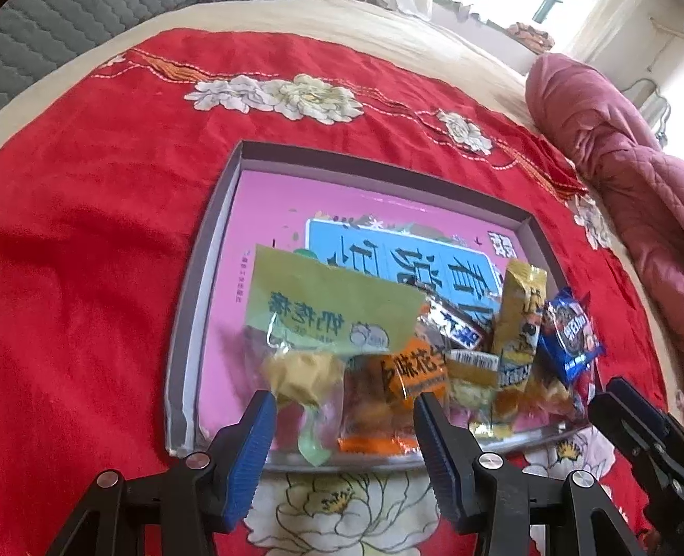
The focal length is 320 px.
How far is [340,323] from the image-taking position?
0.146m

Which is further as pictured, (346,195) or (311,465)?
(346,195)

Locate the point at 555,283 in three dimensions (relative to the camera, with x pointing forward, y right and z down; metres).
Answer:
(0.264, 0.205, 0.000)

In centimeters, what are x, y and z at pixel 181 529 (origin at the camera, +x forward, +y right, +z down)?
(4.7, -3.6, 5.2)

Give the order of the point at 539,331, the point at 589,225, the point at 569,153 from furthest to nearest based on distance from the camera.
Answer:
the point at 569,153 > the point at 589,225 > the point at 539,331

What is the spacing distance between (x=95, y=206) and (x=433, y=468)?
0.773ft

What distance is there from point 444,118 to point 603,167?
1.581ft

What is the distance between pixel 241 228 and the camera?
215mm

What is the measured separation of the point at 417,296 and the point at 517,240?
9.32 inches

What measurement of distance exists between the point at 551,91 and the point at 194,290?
0.839 m

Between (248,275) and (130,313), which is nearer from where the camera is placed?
(130,313)

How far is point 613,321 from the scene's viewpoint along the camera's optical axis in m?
0.301

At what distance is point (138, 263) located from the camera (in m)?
0.171

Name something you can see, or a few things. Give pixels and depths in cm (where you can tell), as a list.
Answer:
- orange packet [407, 375]: 14.2 cm
- blue cookie packet [569, 339]: 17.2 cm
- red floral cloth [67, 245]
- yellow bar [517, 318]: 17.5 cm
- pink quilted blanket [669, 208]
- pale green candy bag [329, 313]: 14.6 cm

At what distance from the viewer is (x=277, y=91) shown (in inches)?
13.37

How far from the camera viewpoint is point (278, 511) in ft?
0.405

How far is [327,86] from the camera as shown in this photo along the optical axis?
376 millimetres

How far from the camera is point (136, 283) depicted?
16.5cm
